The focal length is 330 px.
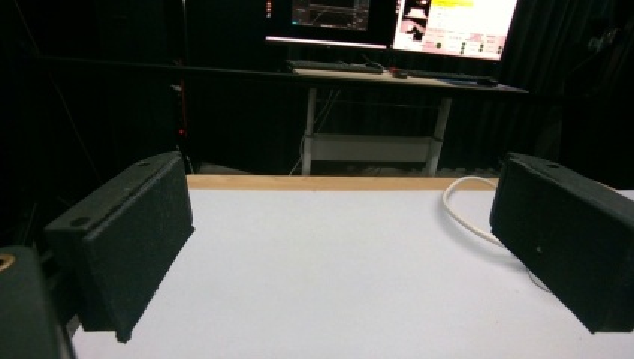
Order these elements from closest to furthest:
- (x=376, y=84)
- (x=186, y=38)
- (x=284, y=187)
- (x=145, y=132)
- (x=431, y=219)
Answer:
(x=431, y=219), (x=284, y=187), (x=376, y=84), (x=145, y=132), (x=186, y=38)

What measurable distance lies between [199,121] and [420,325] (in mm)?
2005

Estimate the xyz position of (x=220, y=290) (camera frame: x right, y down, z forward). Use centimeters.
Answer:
(-7.9, 9.1, 26.4)

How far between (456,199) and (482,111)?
2.05 meters

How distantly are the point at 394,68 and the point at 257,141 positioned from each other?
878 mm

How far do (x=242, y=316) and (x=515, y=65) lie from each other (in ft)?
8.29

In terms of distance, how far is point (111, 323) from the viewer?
63 mm

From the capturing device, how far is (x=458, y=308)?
0.876ft

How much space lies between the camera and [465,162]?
7.759ft

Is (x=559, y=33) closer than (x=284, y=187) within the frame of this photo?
No

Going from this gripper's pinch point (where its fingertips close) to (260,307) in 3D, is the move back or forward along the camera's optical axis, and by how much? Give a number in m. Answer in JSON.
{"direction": "forward", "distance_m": 0.139}

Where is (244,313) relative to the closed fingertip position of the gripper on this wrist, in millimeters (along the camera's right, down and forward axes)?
(-65, 99, 132)

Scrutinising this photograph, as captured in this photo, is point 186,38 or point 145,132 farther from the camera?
point 186,38

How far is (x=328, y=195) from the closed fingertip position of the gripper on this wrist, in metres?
0.34

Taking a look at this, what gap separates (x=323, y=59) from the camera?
5.623 ft

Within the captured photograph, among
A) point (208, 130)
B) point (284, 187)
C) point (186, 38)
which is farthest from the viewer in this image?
point (208, 130)

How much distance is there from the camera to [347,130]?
218.3 cm

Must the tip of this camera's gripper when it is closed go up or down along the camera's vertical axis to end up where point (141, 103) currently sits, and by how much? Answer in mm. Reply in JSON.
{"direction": "up", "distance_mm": 311}

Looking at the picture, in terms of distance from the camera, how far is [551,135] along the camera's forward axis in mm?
2216

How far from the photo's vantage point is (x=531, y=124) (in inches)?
90.05

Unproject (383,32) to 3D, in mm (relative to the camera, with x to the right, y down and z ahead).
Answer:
(334, -743, 1629)

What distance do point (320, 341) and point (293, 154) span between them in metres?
1.86

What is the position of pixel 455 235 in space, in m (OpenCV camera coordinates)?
(0.161, 0.065, 0.377)

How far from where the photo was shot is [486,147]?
2.34m

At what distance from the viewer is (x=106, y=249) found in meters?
0.06

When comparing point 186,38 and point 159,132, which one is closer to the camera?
point 159,132

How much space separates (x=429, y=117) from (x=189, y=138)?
157.4 cm
